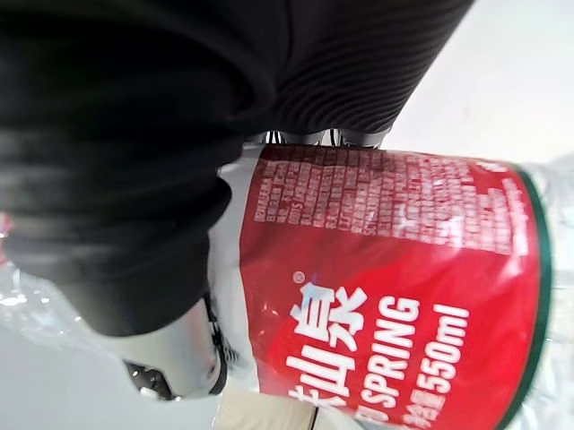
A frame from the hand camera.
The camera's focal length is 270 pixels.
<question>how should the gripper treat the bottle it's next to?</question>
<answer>Grip it gently, since thin plastic can dent if squeezed too hard.</answer>
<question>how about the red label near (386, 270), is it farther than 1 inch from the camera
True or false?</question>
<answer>true</answer>
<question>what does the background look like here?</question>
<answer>It's mostly a plain, pale white-to-grey area, somewhat blurred.</answer>
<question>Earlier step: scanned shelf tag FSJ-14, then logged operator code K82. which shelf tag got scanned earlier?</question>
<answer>FSJ-14</answer>
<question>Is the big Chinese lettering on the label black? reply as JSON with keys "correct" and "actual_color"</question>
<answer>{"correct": false, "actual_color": "white"}</answer>
